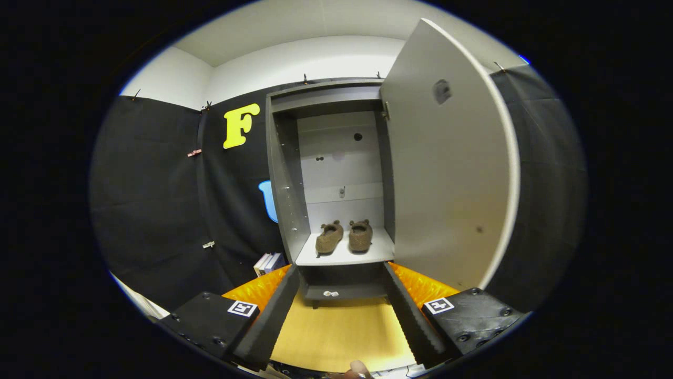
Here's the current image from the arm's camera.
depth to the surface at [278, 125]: 0.489 metres
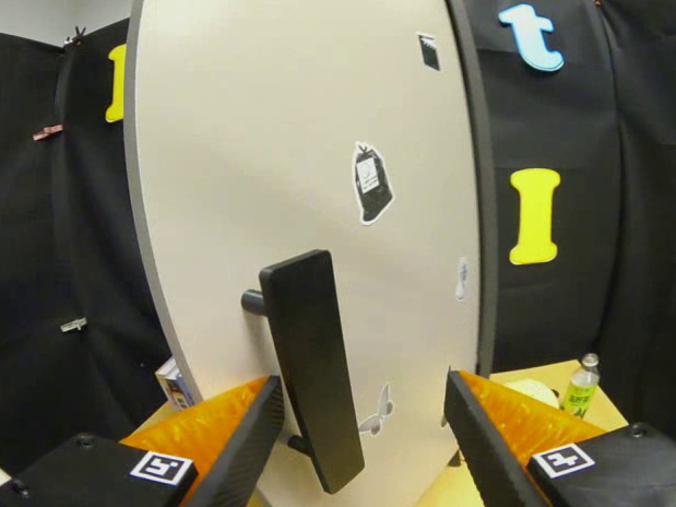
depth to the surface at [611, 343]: 0.791 metres
